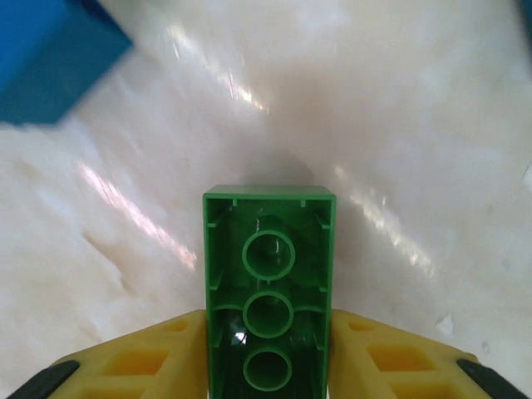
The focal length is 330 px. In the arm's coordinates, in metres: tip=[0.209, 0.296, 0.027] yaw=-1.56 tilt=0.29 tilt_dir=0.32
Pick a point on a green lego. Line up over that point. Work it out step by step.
Green lego: at (267, 266)
Where the gripper would land: (268, 326)
Error right in the image ≈ -0.001 m
Error up in the image ≈ 0.019 m
Image right, in the arm's axes = (cos(yaw), sin(yaw)) = (cos(-1.56), sin(-1.56)) = (0.011, -1.000)
Image up, in the arm's axes = (-sin(yaw), cos(yaw)) = (1.000, 0.011)
Move = error right × image right + error up × image up = -0.001 × (0.011, -1.000) + 0.019 × (1.000, 0.011) = (0.019, 0.001) m
Goal = tip + move = (0.209, 0.296) + (0.019, 0.001) = (0.228, 0.297) m
Length of the move = √(0.019² + 0.001²) = 0.019 m
Lined up already (within 0.02 m)? 0.019 < 0.02, so yes
